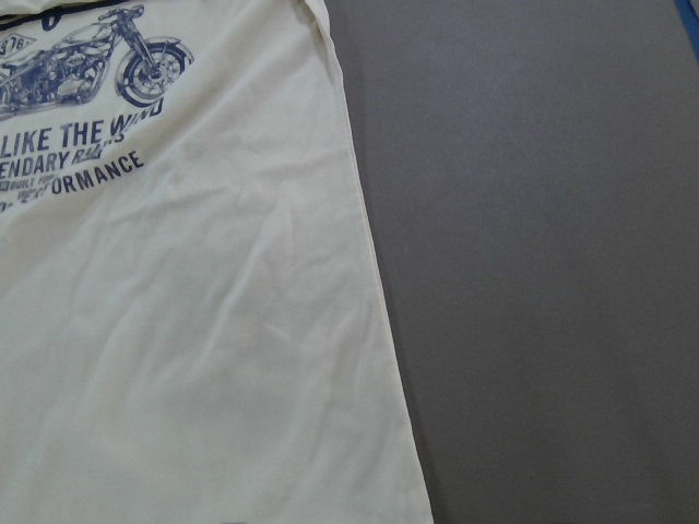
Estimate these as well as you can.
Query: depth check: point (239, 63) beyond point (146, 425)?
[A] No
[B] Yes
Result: B
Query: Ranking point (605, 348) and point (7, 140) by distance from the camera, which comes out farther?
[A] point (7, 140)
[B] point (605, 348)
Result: A
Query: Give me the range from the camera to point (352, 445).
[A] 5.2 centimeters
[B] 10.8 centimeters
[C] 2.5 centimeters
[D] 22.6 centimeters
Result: D
